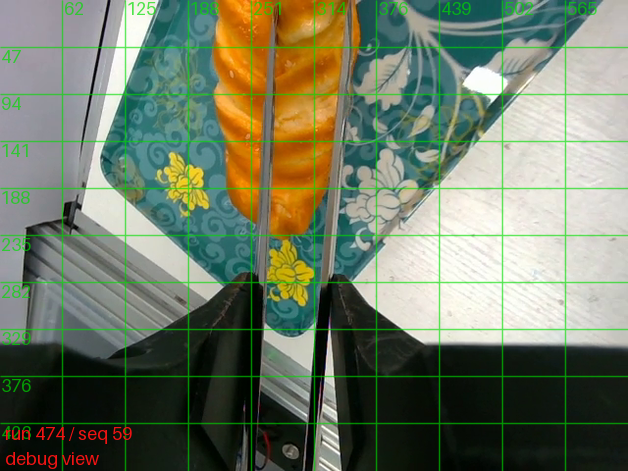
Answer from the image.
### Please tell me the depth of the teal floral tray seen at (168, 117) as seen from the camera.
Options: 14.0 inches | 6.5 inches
14.0 inches

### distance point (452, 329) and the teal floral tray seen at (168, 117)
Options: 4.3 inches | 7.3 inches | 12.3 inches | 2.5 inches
12.3 inches

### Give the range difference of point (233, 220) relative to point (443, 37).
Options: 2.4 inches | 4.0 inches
4.0 inches

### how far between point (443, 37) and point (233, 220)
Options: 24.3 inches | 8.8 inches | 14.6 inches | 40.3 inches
8.8 inches

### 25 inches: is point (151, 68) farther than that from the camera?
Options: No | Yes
No

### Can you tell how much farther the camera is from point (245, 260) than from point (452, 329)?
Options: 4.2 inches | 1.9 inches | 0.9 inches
1.9 inches

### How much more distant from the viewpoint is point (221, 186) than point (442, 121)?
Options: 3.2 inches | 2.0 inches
3.2 inches

